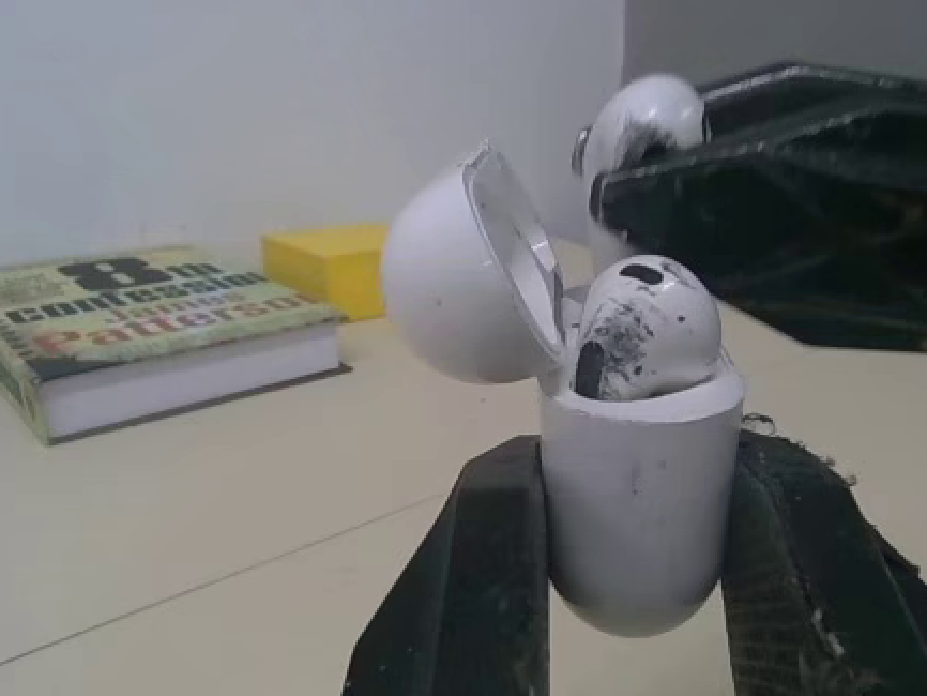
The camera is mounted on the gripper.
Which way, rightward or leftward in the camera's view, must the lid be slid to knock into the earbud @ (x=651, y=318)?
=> Rightward.
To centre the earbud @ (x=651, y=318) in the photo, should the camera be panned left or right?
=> Right.
